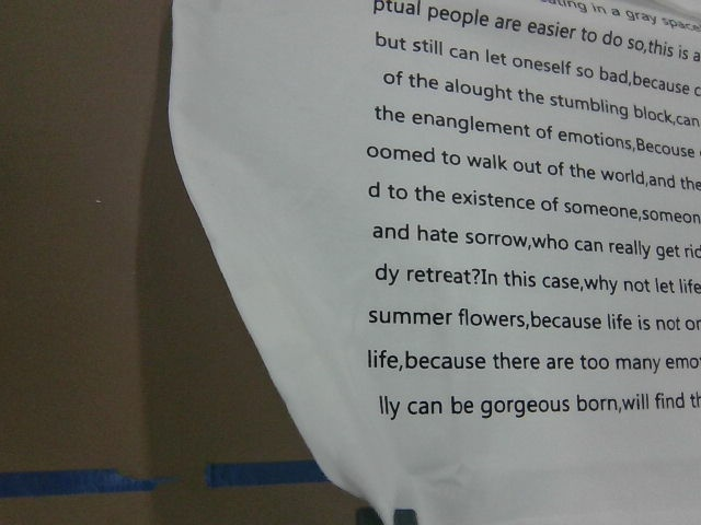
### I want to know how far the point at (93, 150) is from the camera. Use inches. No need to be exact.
10 inches

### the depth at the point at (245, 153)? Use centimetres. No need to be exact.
26 centimetres

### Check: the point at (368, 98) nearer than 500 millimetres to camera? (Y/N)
Y

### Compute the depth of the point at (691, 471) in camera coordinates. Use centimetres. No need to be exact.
28 centimetres

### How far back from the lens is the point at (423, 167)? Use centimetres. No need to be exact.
28 centimetres

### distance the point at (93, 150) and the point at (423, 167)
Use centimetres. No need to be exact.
17 centimetres

